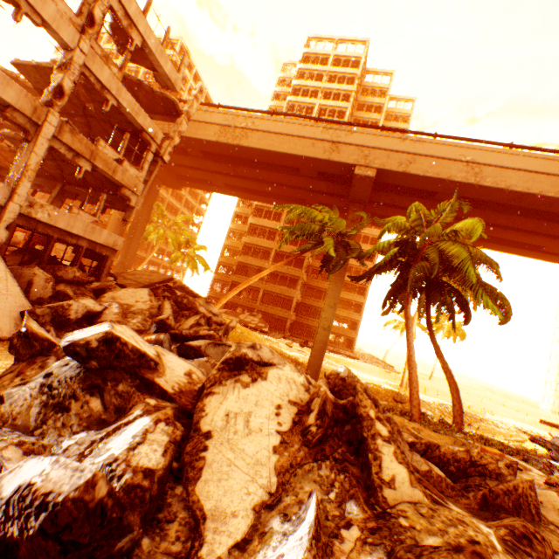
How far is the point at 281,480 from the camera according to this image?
10.3ft

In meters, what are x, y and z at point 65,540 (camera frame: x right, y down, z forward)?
(-1.62, 1.97, 2.12)

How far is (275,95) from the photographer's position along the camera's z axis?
171 ft

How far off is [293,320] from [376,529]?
39.2 m

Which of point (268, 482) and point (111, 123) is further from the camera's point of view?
point (111, 123)

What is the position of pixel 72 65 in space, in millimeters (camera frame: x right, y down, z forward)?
(-7375, -7593, 9938)

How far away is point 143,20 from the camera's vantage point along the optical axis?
1220 centimetres

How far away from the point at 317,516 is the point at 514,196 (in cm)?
2614

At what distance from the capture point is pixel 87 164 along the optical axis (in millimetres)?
11531

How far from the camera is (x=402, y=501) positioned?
9.36 feet

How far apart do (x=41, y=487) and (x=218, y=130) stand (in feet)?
89.8

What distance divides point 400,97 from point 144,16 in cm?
5385

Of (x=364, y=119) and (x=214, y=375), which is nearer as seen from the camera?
(x=214, y=375)

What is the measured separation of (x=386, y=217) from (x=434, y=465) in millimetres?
30147

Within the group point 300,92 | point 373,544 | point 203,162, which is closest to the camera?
point 373,544

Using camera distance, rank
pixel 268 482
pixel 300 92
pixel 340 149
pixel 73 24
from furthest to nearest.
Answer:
pixel 300 92, pixel 340 149, pixel 73 24, pixel 268 482

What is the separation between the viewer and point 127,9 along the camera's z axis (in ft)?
37.4

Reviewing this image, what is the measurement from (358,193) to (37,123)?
2122 cm

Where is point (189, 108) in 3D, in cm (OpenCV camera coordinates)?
(-543, -1036, 1695)

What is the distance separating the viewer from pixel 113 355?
13.5 feet

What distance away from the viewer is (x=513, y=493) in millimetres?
3410

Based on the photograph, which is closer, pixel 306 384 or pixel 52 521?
pixel 52 521

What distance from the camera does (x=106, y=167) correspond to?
12297 mm
